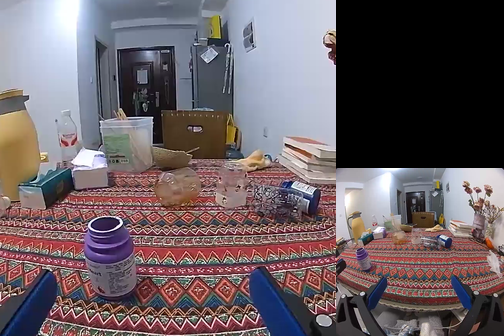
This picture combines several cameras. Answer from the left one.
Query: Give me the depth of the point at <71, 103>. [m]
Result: 2.750
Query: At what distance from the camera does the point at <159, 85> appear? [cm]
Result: 485.1
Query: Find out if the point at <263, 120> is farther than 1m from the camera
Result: Yep
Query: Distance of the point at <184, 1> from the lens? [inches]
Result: 132.6
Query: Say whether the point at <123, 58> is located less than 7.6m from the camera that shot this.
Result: Yep
